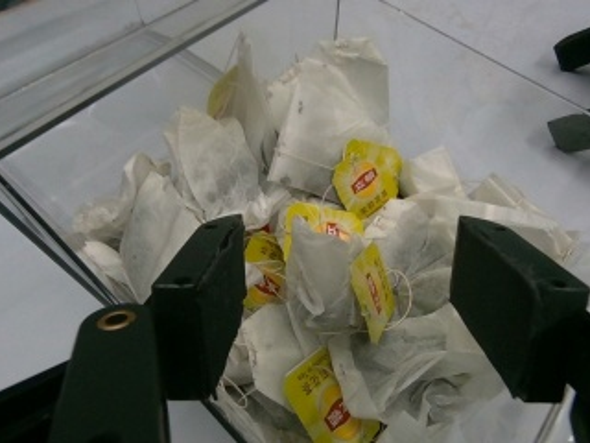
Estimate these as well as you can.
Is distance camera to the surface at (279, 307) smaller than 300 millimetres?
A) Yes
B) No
A

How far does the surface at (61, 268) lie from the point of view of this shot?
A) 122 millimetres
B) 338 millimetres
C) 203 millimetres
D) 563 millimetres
C

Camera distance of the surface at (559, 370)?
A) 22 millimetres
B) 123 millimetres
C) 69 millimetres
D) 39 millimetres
C

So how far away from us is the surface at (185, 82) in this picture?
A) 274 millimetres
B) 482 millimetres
A

